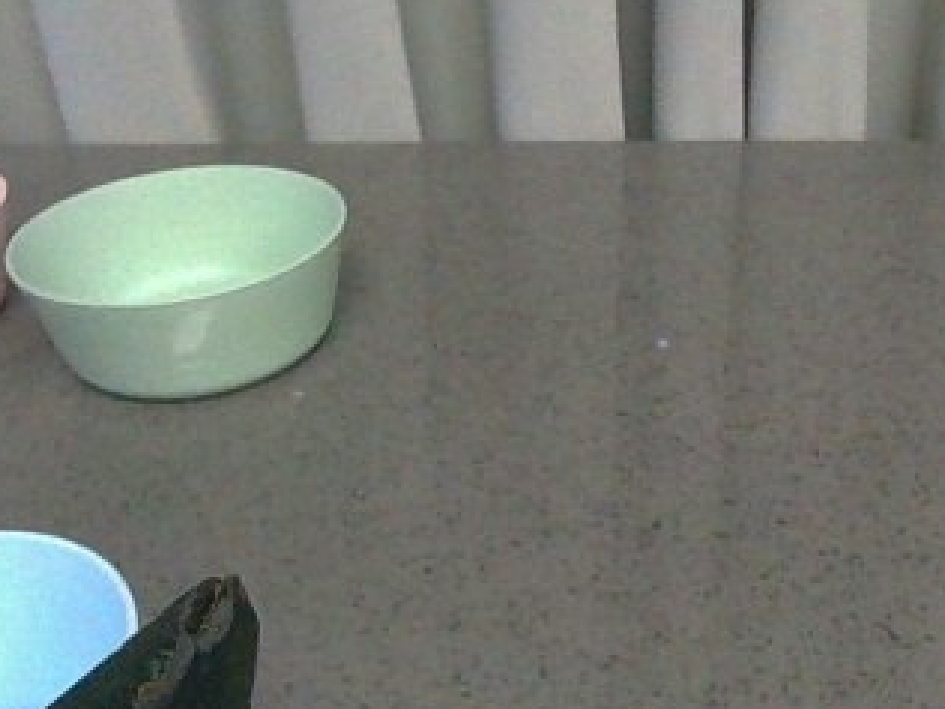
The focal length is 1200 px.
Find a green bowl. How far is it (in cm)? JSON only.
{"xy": [157, 246], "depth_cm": 47.9}
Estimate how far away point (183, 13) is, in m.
0.617
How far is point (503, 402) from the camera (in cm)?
41.1
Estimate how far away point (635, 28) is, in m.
0.624
